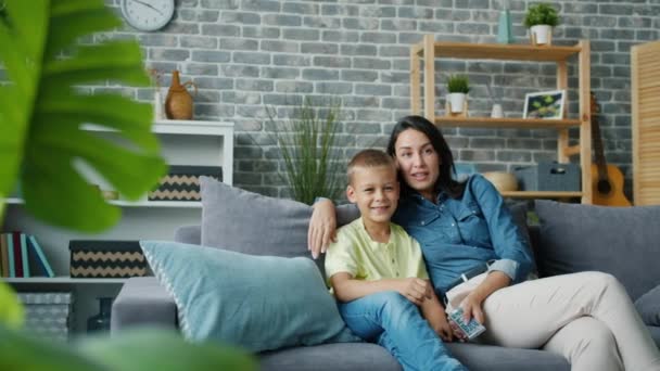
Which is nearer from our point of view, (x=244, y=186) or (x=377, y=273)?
(x=377, y=273)

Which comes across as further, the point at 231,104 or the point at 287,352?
the point at 231,104

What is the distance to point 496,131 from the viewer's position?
4832 mm

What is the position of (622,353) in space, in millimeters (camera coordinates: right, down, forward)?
(759, 435, 2121)

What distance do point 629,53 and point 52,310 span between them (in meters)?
3.64

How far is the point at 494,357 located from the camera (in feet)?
7.10

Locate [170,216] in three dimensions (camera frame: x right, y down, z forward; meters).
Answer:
(-0.87, 0.17, 4.46)

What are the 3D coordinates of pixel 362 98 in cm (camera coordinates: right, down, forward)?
(18, -50, 468)

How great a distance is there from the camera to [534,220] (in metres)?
4.60

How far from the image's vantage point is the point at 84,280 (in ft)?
13.3

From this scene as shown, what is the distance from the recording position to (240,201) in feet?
8.34

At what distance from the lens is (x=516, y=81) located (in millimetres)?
4855

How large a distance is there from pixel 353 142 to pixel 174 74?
107 centimetres

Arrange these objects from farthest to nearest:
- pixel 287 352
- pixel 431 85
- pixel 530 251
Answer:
1. pixel 431 85
2. pixel 530 251
3. pixel 287 352

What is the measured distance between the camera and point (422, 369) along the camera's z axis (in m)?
2.03

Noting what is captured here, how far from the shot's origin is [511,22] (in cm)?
478

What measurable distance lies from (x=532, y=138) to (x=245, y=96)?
1715mm

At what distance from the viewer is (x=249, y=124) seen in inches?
179

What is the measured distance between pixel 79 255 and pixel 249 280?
7.19 feet

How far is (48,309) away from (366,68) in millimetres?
2155

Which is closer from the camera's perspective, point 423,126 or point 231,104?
point 423,126

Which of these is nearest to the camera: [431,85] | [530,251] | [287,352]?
[287,352]

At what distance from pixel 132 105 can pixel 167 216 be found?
425 cm
